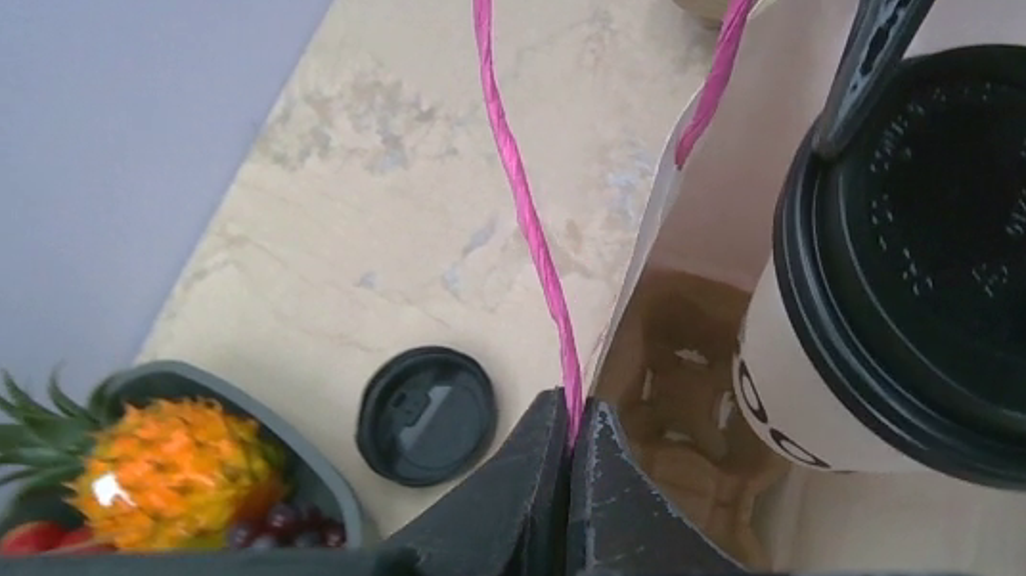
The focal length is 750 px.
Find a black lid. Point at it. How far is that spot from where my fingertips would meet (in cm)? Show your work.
Where the fingertips would meet: pixel (575, 416), depth: about 14.8 cm
Black lid: pixel (427, 416), depth: about 48.7 cm
Forward = object depth - fingertip depth = 48.7 - 14.8 = 33.9 cm
Right of the fingertips: about -11.5 cm
Down from the fingertips: about 5.6 cm
Straight-line distance = sqrt(forward^2 + right^2 + down^2) = sqrt(33.9^2 + (-11.5)^2 + 5.6^2) = 36.2 cm
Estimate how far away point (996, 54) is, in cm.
14.6
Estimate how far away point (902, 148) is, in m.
0.14
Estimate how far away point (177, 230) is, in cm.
61.0
